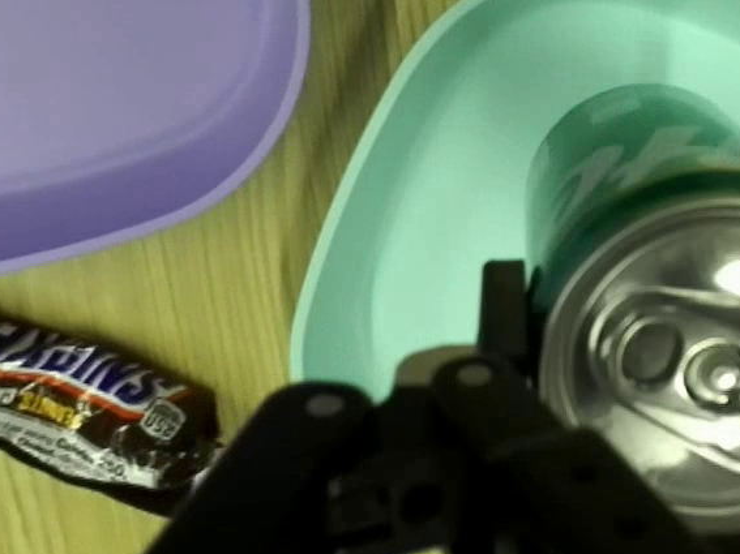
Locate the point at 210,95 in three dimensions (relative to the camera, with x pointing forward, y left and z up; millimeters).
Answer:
(277, 44, 51)

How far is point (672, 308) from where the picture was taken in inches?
5.34

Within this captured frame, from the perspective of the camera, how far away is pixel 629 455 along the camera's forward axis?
0.142m

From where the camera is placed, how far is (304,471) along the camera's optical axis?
0.108 meters

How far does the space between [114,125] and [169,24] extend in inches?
1.33

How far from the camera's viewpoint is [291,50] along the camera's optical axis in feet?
0.806

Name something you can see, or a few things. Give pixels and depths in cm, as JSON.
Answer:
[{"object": "dish", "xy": [422, 260], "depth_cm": 29.2}]

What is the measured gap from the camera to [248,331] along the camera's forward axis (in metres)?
0.307

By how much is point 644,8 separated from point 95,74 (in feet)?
0.506

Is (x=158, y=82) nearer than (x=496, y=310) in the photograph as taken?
No

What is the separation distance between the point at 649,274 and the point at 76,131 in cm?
19.8

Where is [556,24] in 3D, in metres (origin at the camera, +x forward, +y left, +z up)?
(0.262, -0.052, 0.072)

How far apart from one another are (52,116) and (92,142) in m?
0.012

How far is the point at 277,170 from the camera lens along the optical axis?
0.286 m

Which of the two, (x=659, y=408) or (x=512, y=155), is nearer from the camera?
(x=659, y=408)

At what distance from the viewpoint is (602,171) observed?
0.532 ft

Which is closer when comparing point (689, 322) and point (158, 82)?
point (689, 322)

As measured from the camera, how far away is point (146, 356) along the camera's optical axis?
0.312 metres
